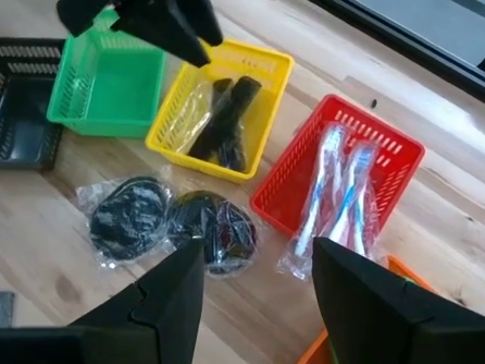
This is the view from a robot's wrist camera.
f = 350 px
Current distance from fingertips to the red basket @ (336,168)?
That's about 25.5 centimetres.

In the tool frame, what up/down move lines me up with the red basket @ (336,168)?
It's 4.5 centimetres down.

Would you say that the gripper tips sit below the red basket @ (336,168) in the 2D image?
Yes.

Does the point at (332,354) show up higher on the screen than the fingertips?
No.

